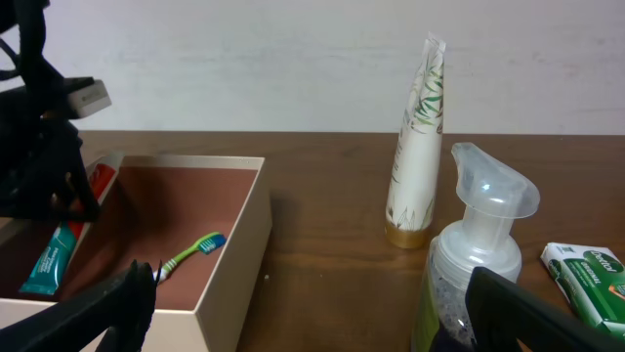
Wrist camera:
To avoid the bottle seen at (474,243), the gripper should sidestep left.
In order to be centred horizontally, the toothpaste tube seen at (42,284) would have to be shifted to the right.
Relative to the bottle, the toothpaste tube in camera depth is farther.
